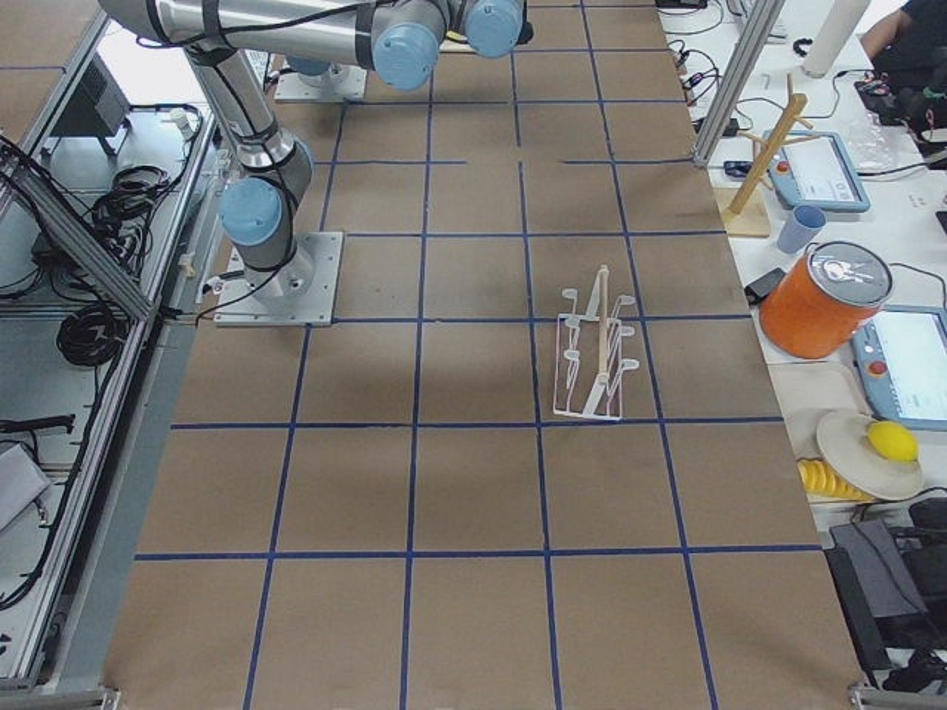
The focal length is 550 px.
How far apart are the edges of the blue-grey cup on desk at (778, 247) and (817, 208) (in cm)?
12.0
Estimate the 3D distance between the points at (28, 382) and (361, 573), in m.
1.623
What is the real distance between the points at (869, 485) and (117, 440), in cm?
213.5
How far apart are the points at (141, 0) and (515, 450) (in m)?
0.875
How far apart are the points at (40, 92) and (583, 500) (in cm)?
178.7
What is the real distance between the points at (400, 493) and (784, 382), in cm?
85.1
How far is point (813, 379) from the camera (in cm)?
118.5
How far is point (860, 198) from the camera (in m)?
1.396
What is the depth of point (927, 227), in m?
1.400
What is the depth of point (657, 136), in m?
1.461
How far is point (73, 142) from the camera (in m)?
2.398
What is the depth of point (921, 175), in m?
1.496
